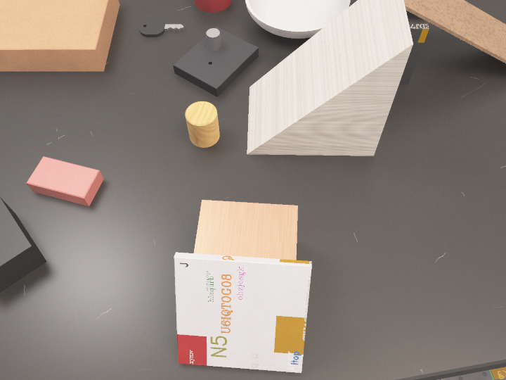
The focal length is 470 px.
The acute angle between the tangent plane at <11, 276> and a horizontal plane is 90°.
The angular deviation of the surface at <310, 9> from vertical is 90°.
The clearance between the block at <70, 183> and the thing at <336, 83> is 13.1 cm.
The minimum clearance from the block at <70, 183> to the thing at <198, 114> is 8.6 cm.
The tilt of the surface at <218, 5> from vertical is 5°.
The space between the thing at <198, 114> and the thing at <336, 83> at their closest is 2.7 cm.
